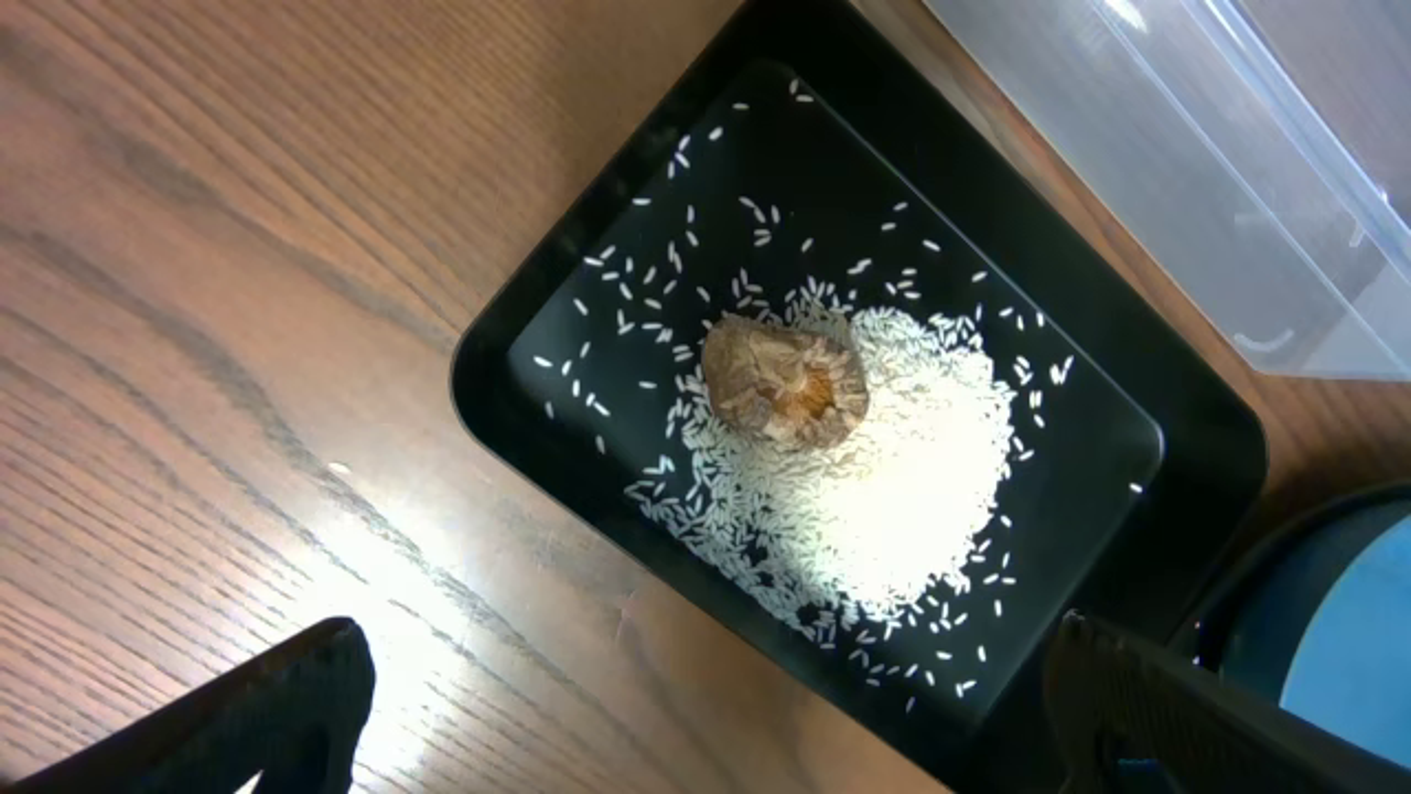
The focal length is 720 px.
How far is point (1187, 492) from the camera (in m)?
0.302
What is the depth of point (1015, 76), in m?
0.284
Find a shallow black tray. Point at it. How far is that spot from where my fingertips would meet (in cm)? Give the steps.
Where the fingertips would meet: at (703, 651), depth ≈ 9.5 cm
Shallow black tray: at (841, 155), depth ≈ 27.6 cm
Forward = object depth − fingertip depth = 27.6 − 9.5 = 18.1 cm
Right of the fingertips ≈ 5.1 cm
Down from the fingertips ≈ -12.7 cm
Total distance = √(forward² + right² + down²) = √(18.1² + 5.1² + (-12.7)²) = 22.7 cm
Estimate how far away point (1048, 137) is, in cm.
29.8
